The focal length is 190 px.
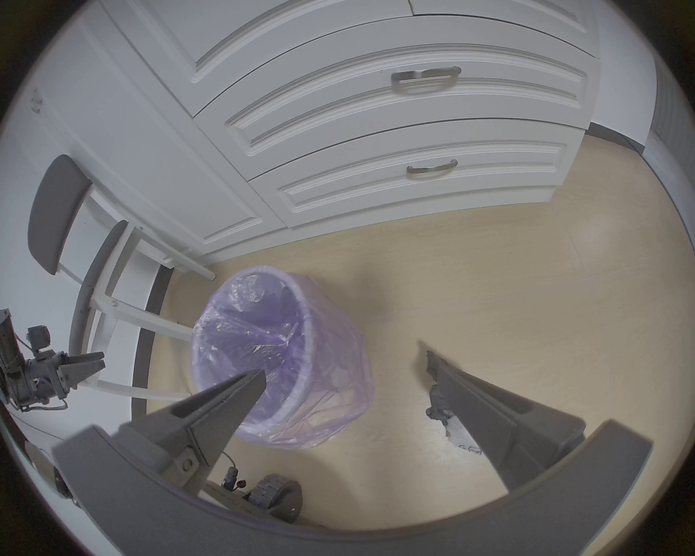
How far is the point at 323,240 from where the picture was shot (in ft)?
1.87

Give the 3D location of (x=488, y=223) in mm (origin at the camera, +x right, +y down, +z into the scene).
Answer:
(377, -147, 415)

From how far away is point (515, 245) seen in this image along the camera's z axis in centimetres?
36.9

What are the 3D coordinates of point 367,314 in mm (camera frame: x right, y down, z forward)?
(47, 83, 436)

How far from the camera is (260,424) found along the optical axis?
16.3 centimetres

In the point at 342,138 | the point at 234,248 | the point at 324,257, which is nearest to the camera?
the point at 342,138

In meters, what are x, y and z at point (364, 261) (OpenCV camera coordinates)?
(0.045, -0.044, 0.494)

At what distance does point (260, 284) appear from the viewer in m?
0.26

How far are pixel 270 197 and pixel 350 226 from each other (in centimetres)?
23.6

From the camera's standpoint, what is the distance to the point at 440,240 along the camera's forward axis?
0.45m

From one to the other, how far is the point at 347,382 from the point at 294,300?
0.395 ft

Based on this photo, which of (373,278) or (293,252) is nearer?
(373,278)

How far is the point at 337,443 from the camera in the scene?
326 millimetres

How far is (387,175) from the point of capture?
14.51 inches

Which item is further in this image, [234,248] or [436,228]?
[234,248]

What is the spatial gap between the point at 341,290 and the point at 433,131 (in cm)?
40.5

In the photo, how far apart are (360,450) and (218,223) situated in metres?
0.70

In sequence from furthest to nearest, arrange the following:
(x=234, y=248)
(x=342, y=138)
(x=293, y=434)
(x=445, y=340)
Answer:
(x=234, y=248) > (x=445, y=340) > (x=342, y=138) > (x=293, y=434)

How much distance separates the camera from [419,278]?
1.401ft

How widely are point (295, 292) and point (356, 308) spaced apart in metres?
0.25

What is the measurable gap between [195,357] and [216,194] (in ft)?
1.27

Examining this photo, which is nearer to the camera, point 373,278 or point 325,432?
point 325,432

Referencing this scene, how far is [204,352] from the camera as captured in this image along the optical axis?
245 mm
